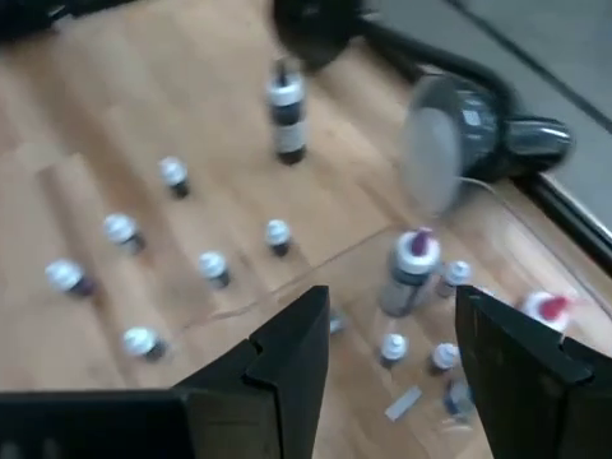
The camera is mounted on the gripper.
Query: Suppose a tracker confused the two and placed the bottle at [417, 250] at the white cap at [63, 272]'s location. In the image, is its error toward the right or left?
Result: Left
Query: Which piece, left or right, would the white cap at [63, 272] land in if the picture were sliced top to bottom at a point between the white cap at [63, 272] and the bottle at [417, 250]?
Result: Left
